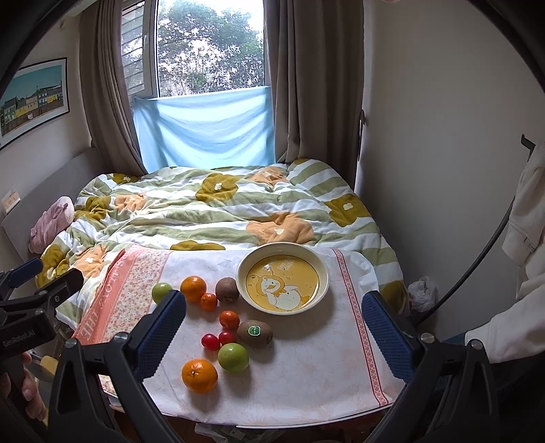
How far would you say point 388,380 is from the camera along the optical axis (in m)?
0.264

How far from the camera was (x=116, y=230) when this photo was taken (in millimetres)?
914

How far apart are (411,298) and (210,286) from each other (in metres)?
0.778

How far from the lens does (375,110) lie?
3.382 ft

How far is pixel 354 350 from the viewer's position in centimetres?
32.5

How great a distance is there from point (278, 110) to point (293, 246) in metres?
1.049

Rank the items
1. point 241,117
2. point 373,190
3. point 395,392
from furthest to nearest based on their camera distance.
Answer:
point 241,117
point 373,190
point 395,392

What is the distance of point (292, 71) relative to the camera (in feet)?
3.153

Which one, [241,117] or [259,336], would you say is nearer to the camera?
[259,336]

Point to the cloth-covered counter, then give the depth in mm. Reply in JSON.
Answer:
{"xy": [307, 368], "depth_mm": 307}

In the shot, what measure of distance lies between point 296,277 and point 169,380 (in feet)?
1.145

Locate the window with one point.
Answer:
(208,51)

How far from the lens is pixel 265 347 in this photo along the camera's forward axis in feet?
1.120

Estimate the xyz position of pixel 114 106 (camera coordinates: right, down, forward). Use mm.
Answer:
(-1180, -947, 990)

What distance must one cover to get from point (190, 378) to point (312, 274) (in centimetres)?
33.6

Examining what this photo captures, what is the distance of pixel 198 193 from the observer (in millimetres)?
1102

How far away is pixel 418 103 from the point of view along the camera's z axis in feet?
2.118

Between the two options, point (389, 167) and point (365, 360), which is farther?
point (389, 167)

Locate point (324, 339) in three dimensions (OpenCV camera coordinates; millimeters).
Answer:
(97, 201, 349)
